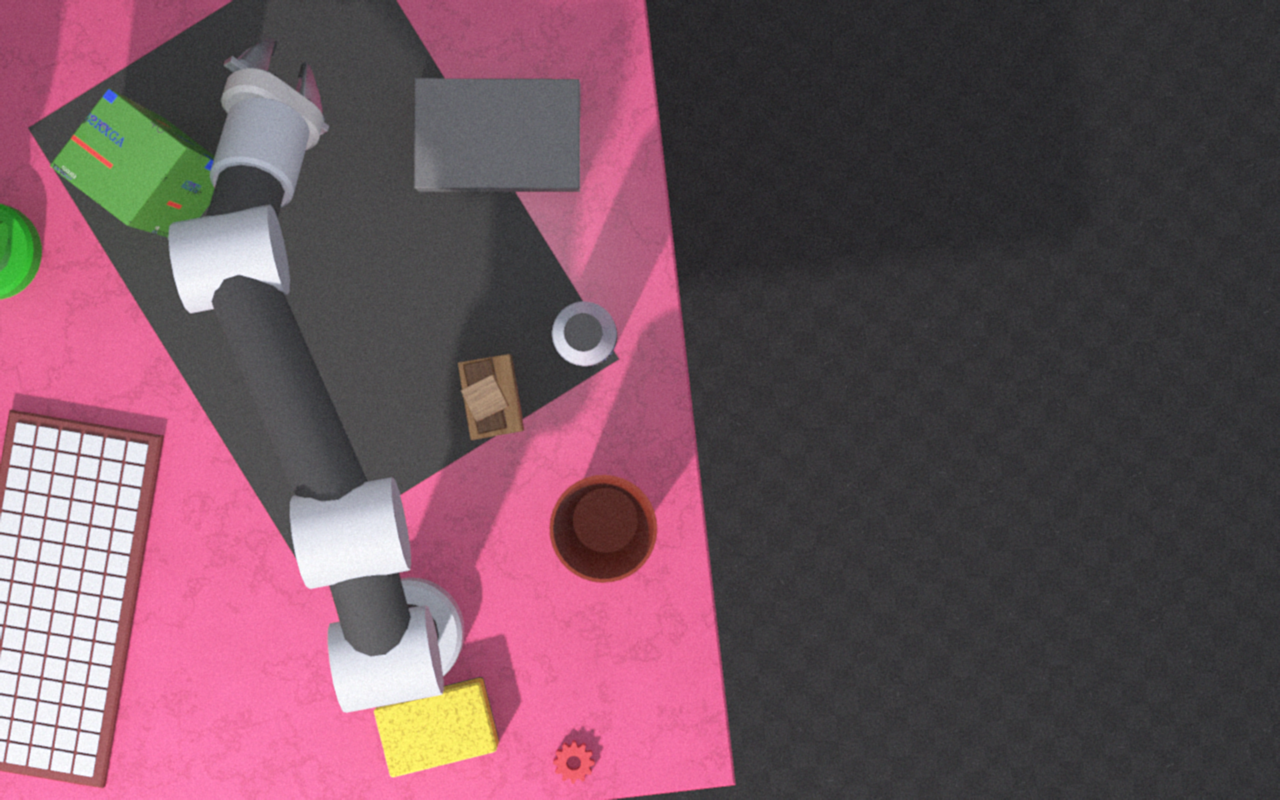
(1) Guess how far point (737,286) is from the lens.
Solution: Roughly 2.48 m from the viewpoint.
(2) What's the camera depth reading for the bottle at pixel (585,334)?
Solution: Roughly 1.70 m from the viewpoint.
(3) Could you figure out which of the keyboard at pixel (68,588) and point (1097,404) is farther away?
Solution: point (1097,404)
(4) Estimate the camera's range to the cup at pixel (603,528).
Solution: 1.86 m.
